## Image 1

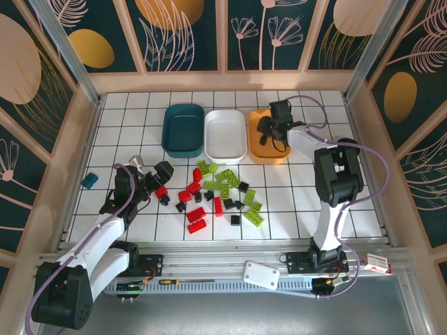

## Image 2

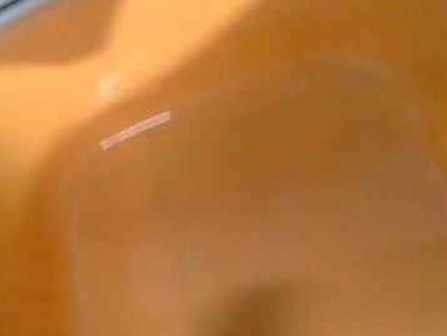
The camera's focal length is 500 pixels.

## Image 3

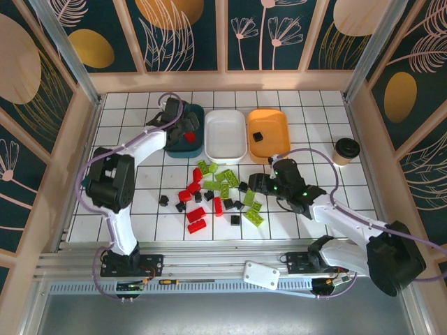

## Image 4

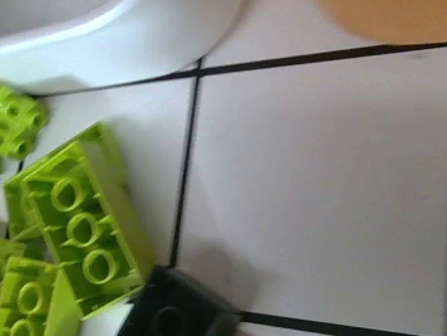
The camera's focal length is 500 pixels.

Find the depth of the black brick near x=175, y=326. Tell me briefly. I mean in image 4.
Looks like 6.6 inches.
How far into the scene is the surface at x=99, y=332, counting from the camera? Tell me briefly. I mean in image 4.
It's about 8.0 inches away.
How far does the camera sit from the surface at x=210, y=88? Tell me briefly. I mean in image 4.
About 8.5 inches from the camera.
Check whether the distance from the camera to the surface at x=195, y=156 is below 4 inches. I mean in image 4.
No
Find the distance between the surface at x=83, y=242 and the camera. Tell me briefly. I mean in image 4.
7.4 inches or so.
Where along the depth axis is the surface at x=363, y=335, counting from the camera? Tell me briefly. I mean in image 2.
6.0 inches or so.
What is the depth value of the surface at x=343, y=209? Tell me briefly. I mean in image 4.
I'd say 7.0 inches.
